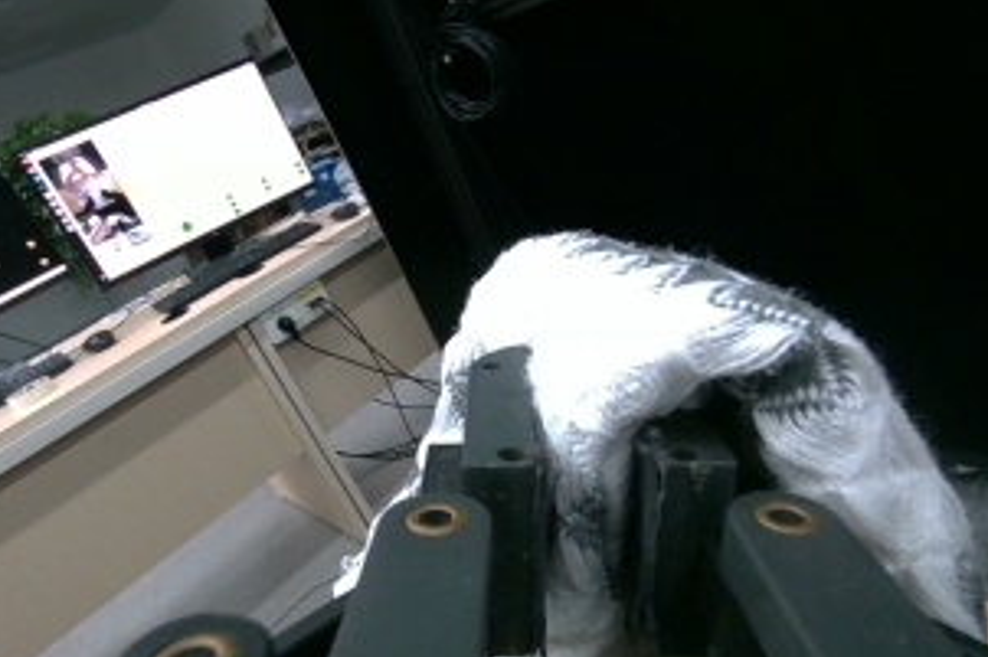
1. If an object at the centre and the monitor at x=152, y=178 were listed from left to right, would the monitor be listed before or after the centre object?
Before.
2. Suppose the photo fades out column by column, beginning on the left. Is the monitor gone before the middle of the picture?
Yes.
